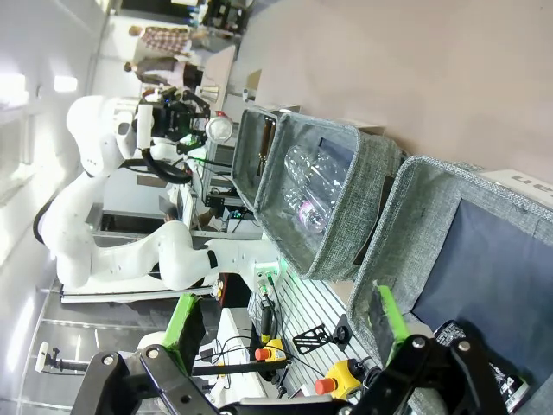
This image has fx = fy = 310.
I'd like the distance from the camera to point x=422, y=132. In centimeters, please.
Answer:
38.9 centimeters
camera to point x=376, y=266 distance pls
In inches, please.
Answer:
14.2 inches
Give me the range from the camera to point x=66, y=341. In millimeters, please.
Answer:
2641 millimeters
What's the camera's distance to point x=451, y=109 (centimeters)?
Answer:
34.2 centimeters
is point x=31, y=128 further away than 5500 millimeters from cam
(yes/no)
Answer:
No
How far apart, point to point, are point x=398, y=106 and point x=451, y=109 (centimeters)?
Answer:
10.0 centimeters
